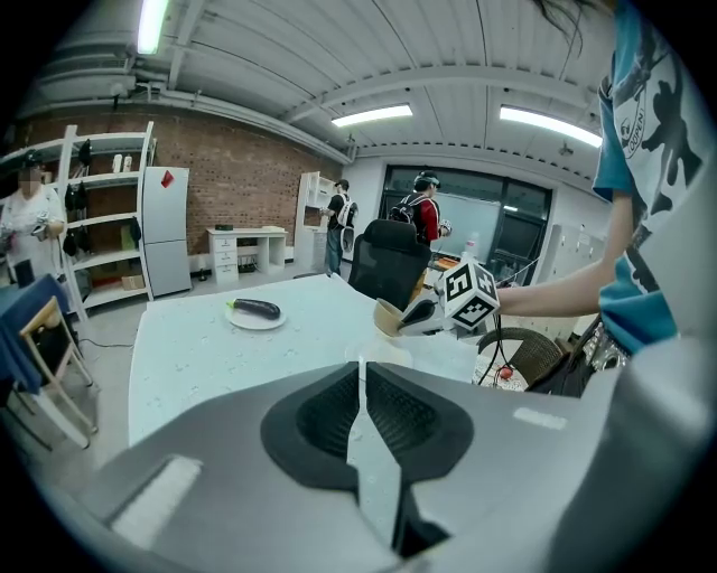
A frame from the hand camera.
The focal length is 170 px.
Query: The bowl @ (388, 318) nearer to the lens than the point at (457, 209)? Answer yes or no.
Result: Yes
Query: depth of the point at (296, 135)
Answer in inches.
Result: 90.2 inches or so.
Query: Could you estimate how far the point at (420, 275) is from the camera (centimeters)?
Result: Approximately 100.3 centimeters.
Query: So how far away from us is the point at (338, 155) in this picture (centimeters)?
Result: The point at (338, 155) sits about 316.2 centimeters away.
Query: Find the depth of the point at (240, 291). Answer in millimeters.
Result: Roughly 517 millimeters from the viewpoint.
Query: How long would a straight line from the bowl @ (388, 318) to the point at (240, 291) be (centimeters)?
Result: Best guess: 50.9 centimeters.
